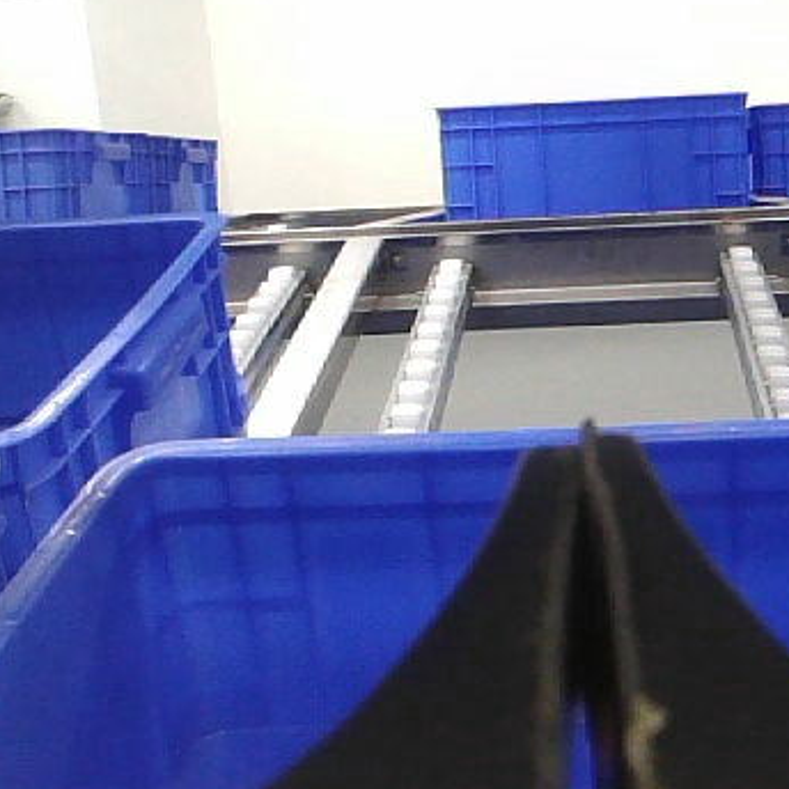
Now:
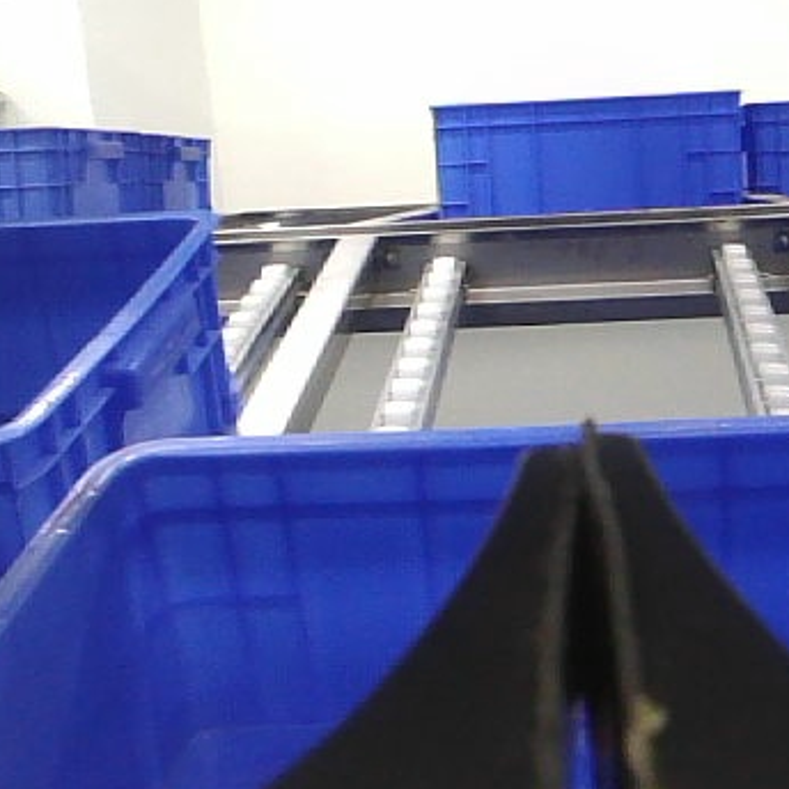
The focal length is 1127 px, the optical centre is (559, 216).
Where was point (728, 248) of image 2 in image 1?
[734, 251]
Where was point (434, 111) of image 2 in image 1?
[440, 113]
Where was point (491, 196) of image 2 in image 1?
[498, 198]
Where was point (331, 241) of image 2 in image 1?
[338, 243]
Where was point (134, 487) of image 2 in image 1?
[143, 488]
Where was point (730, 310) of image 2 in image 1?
[737, 313]
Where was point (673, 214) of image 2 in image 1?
[680, 216]
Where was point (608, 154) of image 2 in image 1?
[614, 156]
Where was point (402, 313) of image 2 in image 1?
[409, 315]
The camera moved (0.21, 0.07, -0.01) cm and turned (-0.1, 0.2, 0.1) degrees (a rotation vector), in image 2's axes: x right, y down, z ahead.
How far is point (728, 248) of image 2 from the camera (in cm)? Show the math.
Match in image 1: (734, 251)
Lens distortion: small
With the camera's turn undone = (734, 251) rotated by (0.1, -0.2, -0.1) degrees = (730, 249)
Shift in x = 730 − 728 = 2 px, too small to triangulate
Depth ≈ 117.7 cm
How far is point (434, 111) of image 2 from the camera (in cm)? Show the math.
Match in image 1: (440, 113)
Lens distortion: small
With the camera's turn undone = (440, 113) rotated by (0.1, -0.2, -0.1) degrees = (436, 111)
Shift in x = 436 − 434 = 2 px, too small to triangulate
Depth ≈ 156.6 cm
